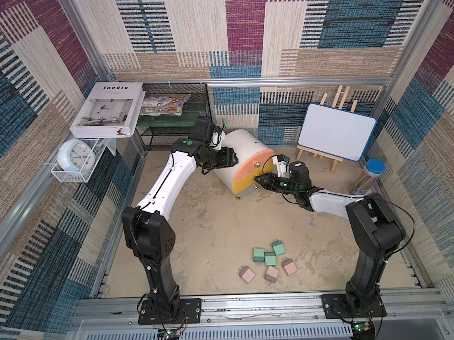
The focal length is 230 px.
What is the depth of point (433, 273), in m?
0.80
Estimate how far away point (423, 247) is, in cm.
84.6
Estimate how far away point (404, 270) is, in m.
0.84
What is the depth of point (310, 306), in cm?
77.1
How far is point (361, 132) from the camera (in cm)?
98.1
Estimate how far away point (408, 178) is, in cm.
91.1
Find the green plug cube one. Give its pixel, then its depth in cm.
(279, 249), 86.5 cm
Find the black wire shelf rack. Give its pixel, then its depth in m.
(155, 132), 1.170 m
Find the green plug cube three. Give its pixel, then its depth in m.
(270, 257), 0.846 m
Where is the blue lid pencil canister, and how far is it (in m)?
(374, 167), 0.876 m
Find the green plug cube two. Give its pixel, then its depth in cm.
(259, 256), 84.3 cm
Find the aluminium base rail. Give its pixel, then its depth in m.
(292, 318), 0.739 m
